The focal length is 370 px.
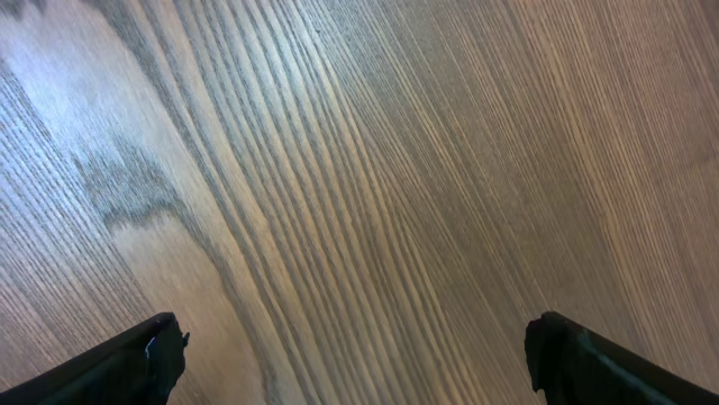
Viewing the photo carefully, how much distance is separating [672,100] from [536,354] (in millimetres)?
247

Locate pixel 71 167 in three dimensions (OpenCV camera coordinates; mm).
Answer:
(-154, -19, 192)

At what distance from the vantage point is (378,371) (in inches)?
8.92

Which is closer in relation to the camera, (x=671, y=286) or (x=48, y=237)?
(x=48, y=237)

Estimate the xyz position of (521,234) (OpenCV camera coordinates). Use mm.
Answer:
(103, 20, 234)

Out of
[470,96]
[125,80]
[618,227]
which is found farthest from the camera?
[618,227]

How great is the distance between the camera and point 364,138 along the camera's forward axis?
8.42 inches

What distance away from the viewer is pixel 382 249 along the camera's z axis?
0.724 ft

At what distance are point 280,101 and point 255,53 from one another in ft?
0.10

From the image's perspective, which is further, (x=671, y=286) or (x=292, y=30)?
(x=671, y=286)

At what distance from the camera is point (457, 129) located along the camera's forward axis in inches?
8.74

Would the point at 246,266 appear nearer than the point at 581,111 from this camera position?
Yes

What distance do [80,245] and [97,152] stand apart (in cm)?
5.1

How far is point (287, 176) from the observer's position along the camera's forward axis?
0.21 metres

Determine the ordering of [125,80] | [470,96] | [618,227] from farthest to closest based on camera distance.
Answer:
1. [618,227]
2. [470,96]
3. [125,80]

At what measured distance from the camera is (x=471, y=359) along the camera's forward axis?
23.5cm

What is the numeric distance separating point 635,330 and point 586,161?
12.6 centimetres

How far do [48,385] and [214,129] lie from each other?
161 millimetres

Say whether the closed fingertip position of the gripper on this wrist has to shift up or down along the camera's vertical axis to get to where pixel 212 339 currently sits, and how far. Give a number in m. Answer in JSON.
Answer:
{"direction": "down", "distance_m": 0.045}

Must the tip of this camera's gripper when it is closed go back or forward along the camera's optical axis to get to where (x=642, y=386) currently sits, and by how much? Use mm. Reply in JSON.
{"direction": "back", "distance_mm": 35}

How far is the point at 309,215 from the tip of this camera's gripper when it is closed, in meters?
0.12

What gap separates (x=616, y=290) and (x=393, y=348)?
0.523 ft

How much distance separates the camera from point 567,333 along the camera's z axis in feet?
0.27

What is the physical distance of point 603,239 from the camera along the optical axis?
0.799 feet

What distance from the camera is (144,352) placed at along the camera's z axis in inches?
3.13

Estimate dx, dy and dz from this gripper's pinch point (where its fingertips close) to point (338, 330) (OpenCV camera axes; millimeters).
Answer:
(-13, 43, 125)

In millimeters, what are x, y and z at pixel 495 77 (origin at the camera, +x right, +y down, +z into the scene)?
(83, -78, 223)
